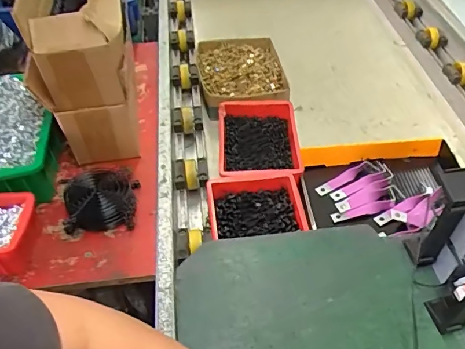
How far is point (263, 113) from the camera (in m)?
0.718
